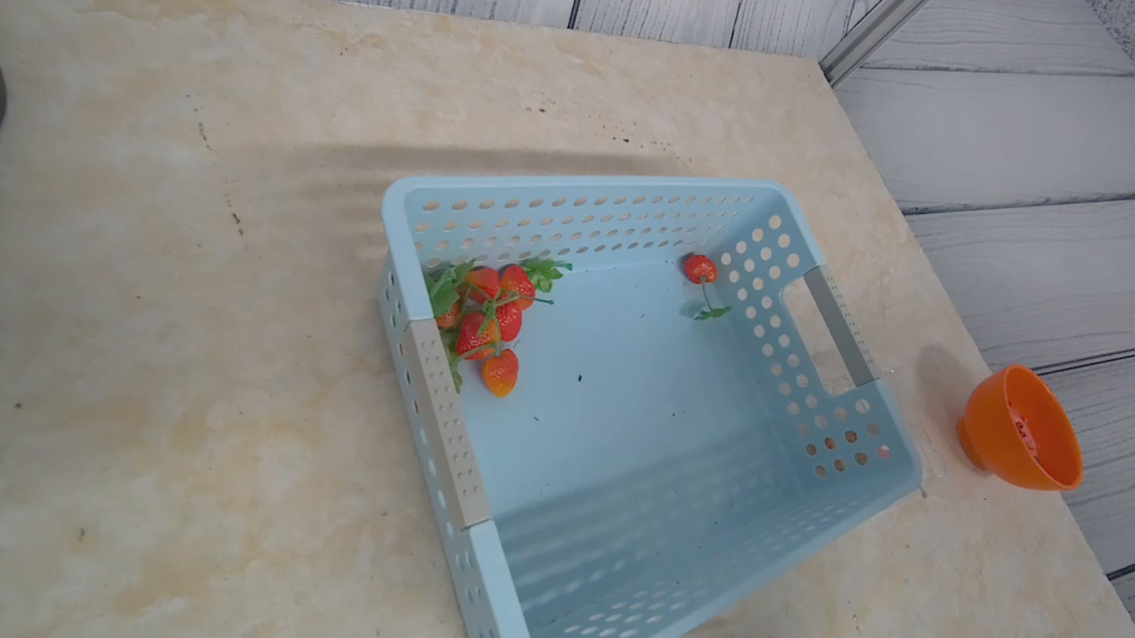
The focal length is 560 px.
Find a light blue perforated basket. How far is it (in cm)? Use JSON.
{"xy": [670, 465], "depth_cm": 35.3}
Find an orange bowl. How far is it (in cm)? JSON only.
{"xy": [1018, 437], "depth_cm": 47.0}
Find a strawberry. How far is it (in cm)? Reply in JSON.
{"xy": [499, 371], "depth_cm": 30.1}
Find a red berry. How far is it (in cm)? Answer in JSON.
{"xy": [698, 265], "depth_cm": 41.2}
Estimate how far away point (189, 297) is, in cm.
26.4
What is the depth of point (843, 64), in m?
0.703
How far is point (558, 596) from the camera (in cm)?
28.7
